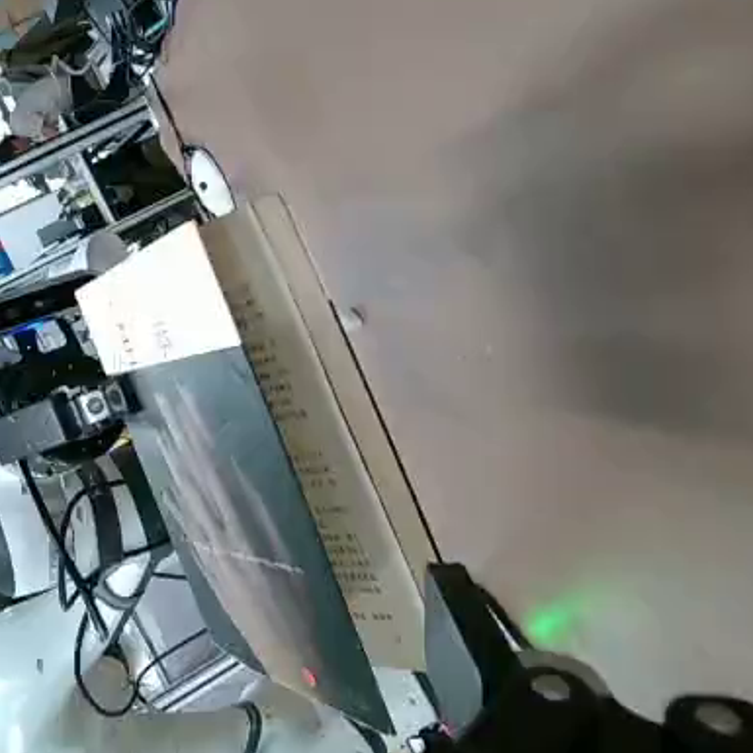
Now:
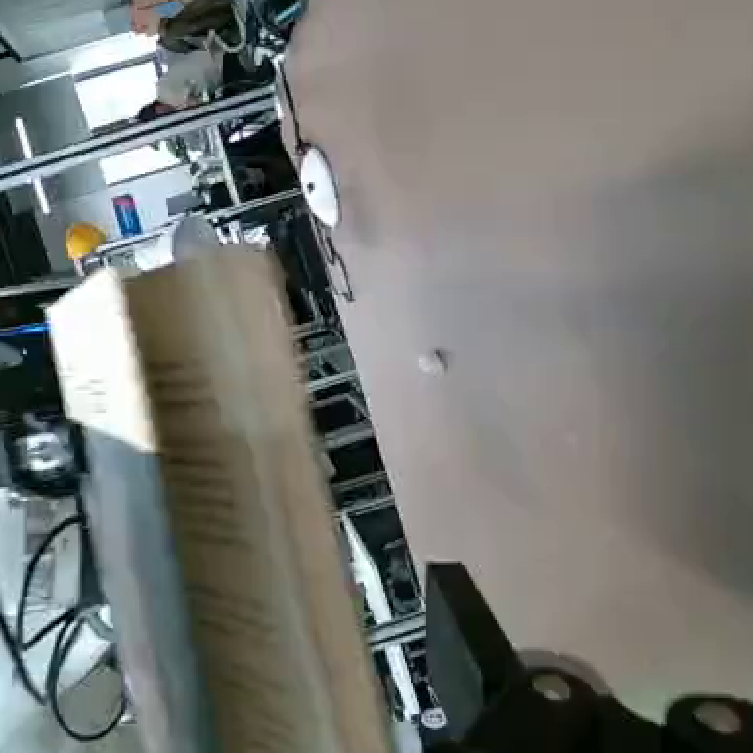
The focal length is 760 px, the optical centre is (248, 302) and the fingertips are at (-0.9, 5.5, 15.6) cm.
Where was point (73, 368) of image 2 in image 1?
[126, 324]
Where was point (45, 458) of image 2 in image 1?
[96, 411]
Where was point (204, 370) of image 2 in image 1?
[251, 291]
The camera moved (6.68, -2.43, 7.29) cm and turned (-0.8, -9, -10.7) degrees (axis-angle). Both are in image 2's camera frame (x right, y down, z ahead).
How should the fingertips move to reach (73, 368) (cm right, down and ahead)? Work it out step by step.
Same point in image 1: (126, 324)
Lens distortion: small
Corrected for the turn = (126, 324) rotated by (0.8, 9, 10.7) degrees = (245, 302)
Disparity in x = 245 - 73 = 172 px
Pixels from centre = 245 - 248 = -3 px
Depth = (focal length · move right - pixels from centre · move ahead) / disparity = (760 · 6.68 - (-3) · 7.29) / 172 = (5076.8 - (-21.87)) / 172 = 5098.67 / 172 = 29.6 cm
Right of the camera = (x - centre x) · depth / focal length = (73 - 248) · 29.6 / 760 = -6.8 cm
Down from the camera = (y - centre y) · depth / focal length = (368 - 302) · 29.6 / 760 = 2.6 cm
Offset = (right, down, depth) - fingertips = (-6.8, 2.6, 29.6) - (-0.9, 5.5, 15.6) = (-5.9, -2.9, 14.0) cm
Would the fingertips close on that exact spot? no
